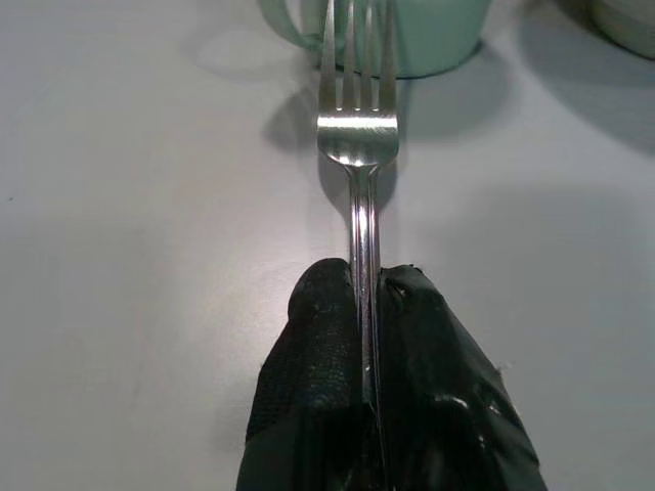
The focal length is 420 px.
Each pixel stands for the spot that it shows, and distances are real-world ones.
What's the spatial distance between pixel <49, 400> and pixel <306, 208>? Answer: 3.5 inches.
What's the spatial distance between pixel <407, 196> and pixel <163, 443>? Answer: 3.9 inches.
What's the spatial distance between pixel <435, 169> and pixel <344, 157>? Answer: 1.5 inches.
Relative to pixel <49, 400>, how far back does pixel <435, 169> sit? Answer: 1.4 inches.
